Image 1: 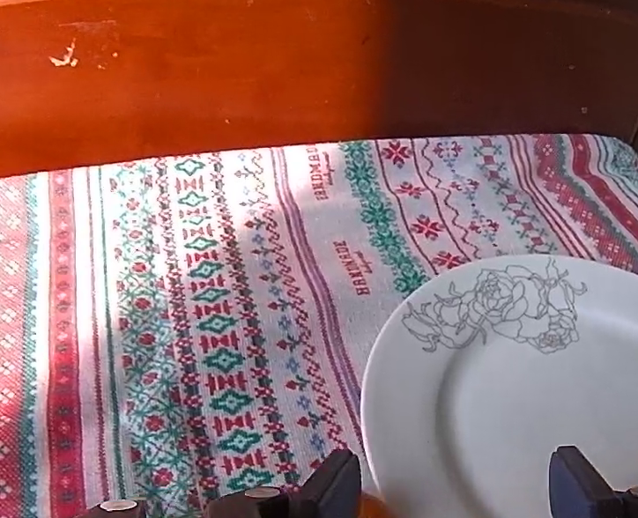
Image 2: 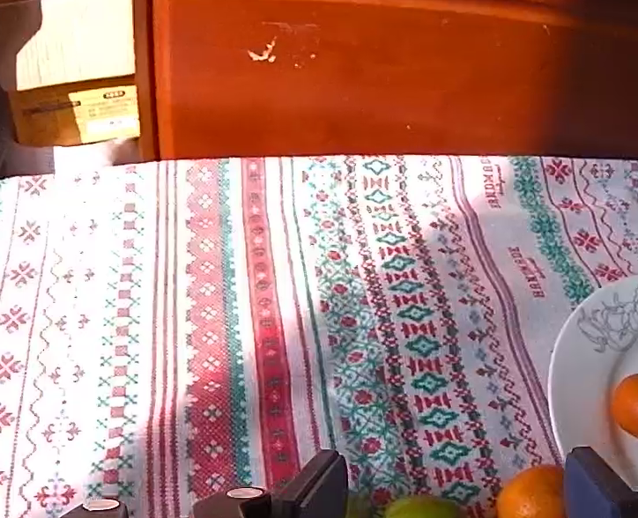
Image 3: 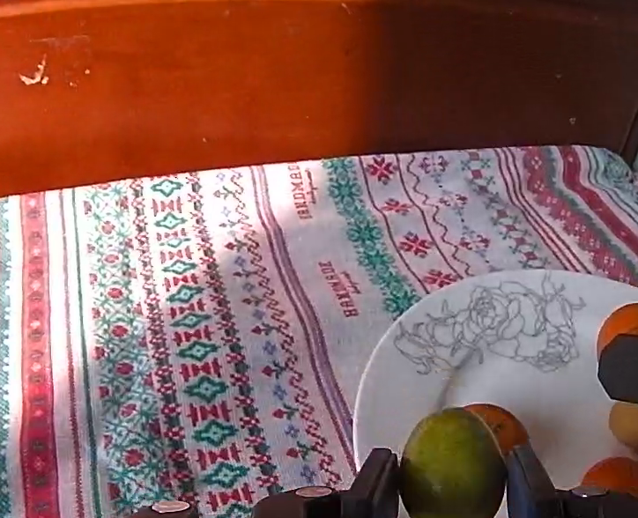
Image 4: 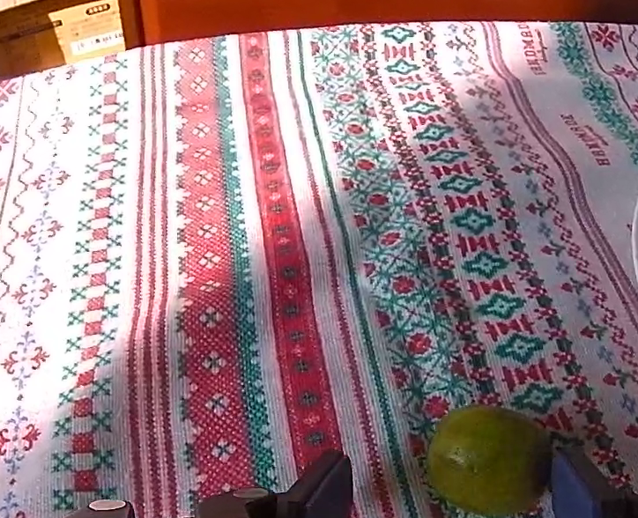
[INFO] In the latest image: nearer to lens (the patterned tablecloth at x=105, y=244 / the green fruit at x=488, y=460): green fruit
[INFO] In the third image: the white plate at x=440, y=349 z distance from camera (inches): 10.4
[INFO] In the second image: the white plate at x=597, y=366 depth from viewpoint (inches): 11.1
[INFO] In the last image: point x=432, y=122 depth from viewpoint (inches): 10.8
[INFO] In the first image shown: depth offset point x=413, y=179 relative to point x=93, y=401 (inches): 4.9
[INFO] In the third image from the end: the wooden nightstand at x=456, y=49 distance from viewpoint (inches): 14.0
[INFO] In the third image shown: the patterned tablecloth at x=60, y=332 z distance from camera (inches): 10.5
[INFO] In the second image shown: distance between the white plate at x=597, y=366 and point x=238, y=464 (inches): 6.6
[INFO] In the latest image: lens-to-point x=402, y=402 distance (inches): 7.5
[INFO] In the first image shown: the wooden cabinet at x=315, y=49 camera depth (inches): 13.5
